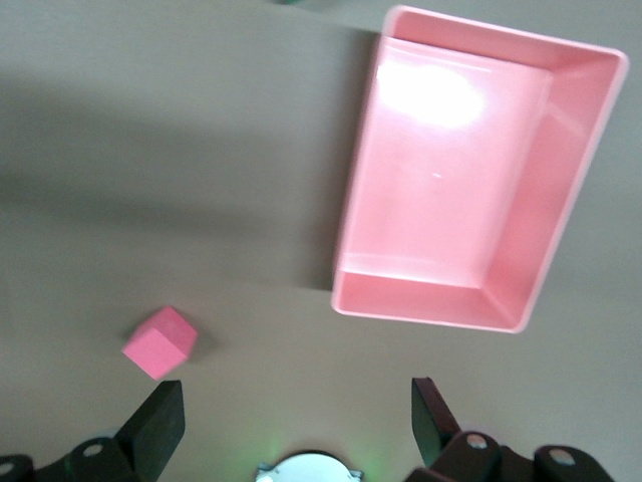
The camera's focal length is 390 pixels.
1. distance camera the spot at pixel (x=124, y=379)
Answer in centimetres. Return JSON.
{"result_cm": 58.9}
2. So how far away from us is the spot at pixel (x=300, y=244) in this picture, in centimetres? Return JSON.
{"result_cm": 52.8}
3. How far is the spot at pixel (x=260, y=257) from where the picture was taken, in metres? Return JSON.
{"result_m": 0.531}
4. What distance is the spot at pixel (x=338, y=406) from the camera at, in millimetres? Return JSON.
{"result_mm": 630}
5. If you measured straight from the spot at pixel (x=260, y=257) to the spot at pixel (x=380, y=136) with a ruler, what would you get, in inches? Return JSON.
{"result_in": 8.8}
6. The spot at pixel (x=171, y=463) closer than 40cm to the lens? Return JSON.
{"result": false}
